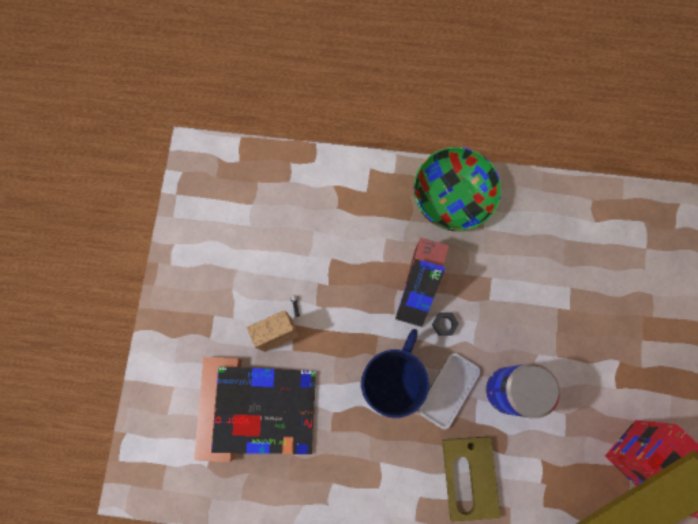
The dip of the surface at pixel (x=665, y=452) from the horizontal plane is 1 degree.
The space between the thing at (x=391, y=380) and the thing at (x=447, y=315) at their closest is 1.5 inches.
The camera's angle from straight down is 12 degrees.
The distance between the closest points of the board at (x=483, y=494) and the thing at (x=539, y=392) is 1.4 inches.
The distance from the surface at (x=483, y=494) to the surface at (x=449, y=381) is 6.1 inches.
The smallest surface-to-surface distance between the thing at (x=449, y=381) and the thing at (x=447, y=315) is 1.0 inches.
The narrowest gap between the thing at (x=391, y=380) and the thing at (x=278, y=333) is 4.1 inches.
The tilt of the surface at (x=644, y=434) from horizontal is 90 degrees.
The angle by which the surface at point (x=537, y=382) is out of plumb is 90 degrees.
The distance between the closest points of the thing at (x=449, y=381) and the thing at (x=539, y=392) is 0.6 inches.
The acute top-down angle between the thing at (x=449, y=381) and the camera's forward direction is 34 degrees.
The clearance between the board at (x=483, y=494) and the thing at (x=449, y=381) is 0.6 inches.
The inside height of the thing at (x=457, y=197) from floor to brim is 1.6 inches.
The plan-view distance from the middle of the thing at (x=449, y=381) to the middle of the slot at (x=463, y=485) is 5.0 inches.
